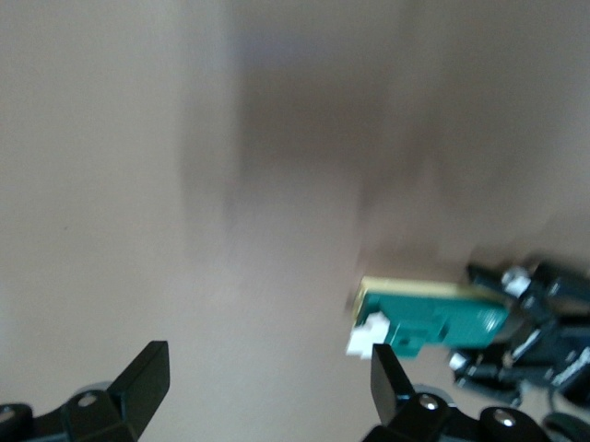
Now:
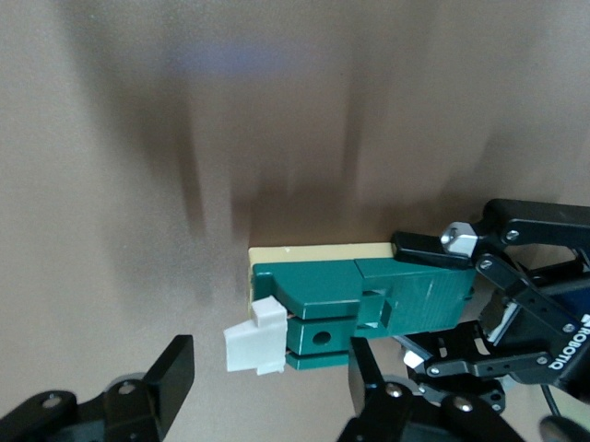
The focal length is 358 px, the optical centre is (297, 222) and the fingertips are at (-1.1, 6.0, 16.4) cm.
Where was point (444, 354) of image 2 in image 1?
[480, 360]
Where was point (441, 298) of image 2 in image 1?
[485, 324]
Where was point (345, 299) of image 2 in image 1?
[422, 320]
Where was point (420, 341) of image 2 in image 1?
[464, 349]
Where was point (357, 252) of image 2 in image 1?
[433, 292]
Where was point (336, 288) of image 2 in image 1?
[418, 313]
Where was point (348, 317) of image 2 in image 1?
[422, 330]
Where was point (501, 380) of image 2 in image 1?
[518, 383]
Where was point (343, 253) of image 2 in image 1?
[424, 291]
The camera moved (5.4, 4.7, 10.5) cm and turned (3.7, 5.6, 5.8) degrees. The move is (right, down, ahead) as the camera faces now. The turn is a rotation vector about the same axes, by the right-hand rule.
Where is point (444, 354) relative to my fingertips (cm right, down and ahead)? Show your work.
In image 1: (480, 360)
Lens distortion: small, but there's too little parallax to triangulate reliably
Depth ≈ 21.9 cm
Right of the camera = (x - centre x) · depth / focal length = (444 - 297) · 21.9 / 358 = 9.0 cm
Down from the camera = (y - centre y) · depth / focal length = (354 - 222) · 21.9 / 358 = 8.1 cm
From the fingertips = (right, down, depth) - fingertips = (9.0, 8.1, 21.9) - (-1.1, 6.0, 16.4) = (10.1, 2.1, 5.5) cm
Between the fingers? no
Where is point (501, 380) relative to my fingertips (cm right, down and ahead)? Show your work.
In image 1: (518, 383)
Lens distortion: small
Corrected for the turn = (518, 383) rotated by (-3.7, -5.6, -5.8) degrees = (493, 381)
Parallax in x = 493 - 501 = -8 px, too small to triangulate
Depth ≈ 21.5 cm
Right of the camera ≈ 12.4 cm
Down from the camera ≈ 9.7 cm
From the fingertips = (right, down, depth) - fingertips = (12.4, 9.7, 21.5) - (-1.1, 6.0, 16.4) = (13.5, 3.7, 5.1) cm
Between the fingers? no
